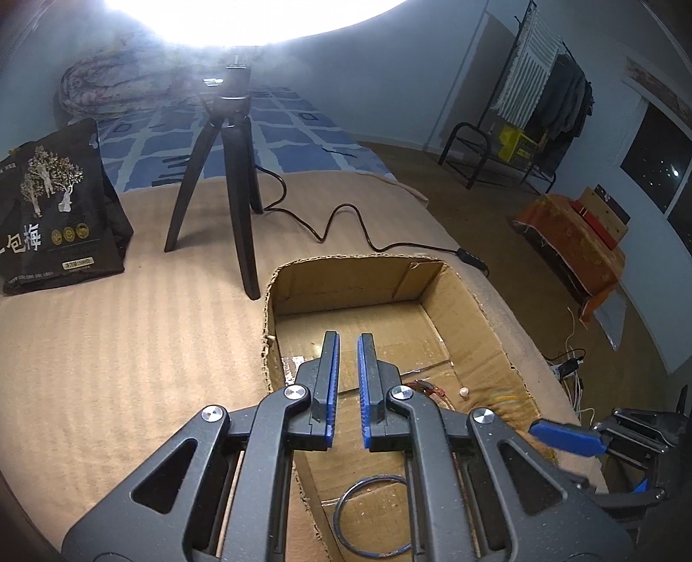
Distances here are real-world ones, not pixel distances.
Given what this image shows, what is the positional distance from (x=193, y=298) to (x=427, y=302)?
23.4 centimetres

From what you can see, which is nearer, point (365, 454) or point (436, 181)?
point (365, 454)

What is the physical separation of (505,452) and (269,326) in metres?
0.144

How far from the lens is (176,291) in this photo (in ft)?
0.717

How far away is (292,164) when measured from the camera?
1.514ft

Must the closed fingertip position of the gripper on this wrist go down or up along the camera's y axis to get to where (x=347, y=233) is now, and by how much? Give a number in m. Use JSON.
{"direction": "up", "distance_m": 0.085}

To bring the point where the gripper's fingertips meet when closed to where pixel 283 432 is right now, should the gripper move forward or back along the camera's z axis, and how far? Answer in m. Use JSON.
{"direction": "back", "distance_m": 0.070}

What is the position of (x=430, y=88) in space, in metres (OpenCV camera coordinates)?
(0.586, -1.284, 1.474)

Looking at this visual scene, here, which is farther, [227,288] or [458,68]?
[458,68]

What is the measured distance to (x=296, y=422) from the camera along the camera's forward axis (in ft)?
0.227

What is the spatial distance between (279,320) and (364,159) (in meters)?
0.465

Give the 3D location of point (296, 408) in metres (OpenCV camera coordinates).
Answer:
(-0.015, 0.041, 0.073)

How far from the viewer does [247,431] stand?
6.5cm

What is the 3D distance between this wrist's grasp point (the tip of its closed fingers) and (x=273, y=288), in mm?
79

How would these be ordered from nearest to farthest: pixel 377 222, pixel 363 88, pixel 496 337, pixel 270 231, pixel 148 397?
1. pixel 148 397
2. pixel 496 337
3. pixel 270 231
4. pixel 377 222
5. pixel 363 88

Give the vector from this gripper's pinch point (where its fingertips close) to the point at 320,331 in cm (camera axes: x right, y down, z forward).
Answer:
(-2.2, 1.6, 9.5)

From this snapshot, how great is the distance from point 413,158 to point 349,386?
1777mm

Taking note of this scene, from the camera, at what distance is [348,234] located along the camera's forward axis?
33.9cm

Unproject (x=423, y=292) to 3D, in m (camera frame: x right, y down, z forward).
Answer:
(0.081, 0.021, 0.273)

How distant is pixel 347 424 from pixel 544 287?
1.290 m

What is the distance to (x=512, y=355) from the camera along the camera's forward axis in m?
0.267

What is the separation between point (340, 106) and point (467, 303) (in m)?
1.572

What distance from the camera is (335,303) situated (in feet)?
0.787

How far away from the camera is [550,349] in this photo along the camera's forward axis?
76.3cm

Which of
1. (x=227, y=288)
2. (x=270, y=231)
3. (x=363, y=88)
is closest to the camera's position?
(x=227, y=288)

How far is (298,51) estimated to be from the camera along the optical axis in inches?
40.61

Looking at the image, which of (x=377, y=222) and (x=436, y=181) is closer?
(x=377, y=222)
